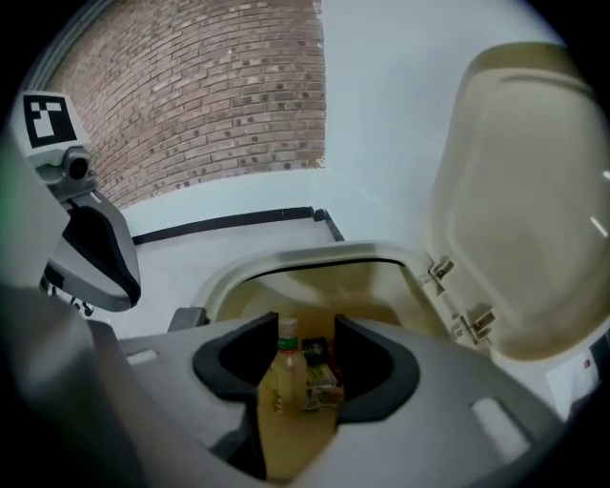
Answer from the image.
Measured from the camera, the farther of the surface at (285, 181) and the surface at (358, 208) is the surface at (285, 181).
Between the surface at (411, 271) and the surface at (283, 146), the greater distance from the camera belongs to the surface at (283, 146).
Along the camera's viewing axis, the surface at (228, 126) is 648 millimeters out.
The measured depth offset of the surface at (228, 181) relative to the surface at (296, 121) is 136 millimeters.
